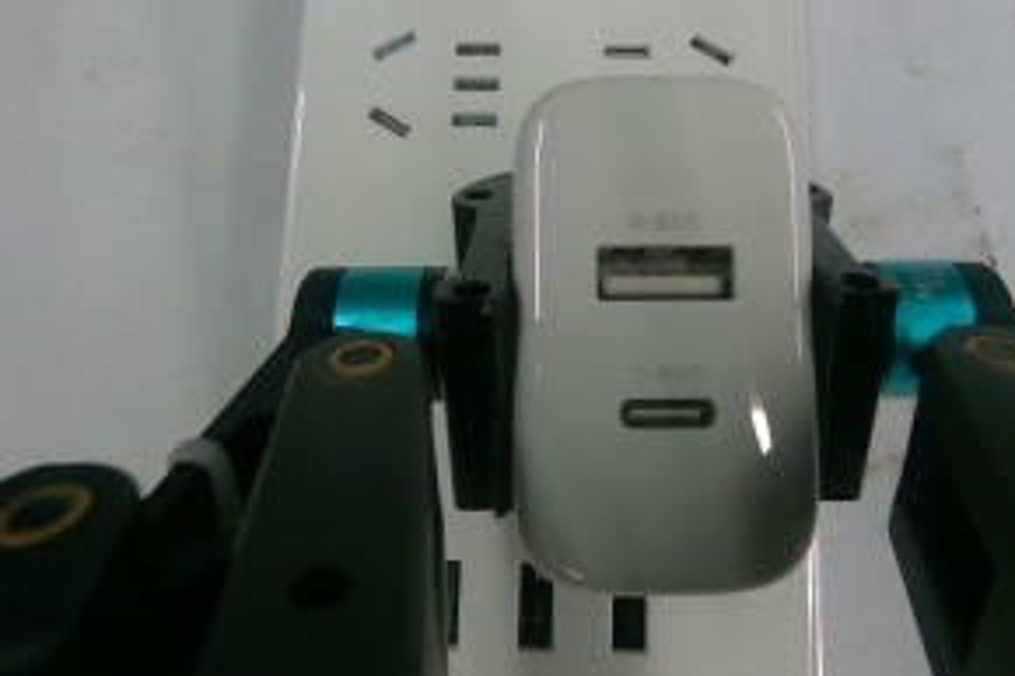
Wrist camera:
Because of the white USB charger, which side of the frame is the risky lane, left or right?
Right.

Taking x to grow rightward, would the offset dx = x_object - x_centre for the white USB charger be negative or positive?
Positive.

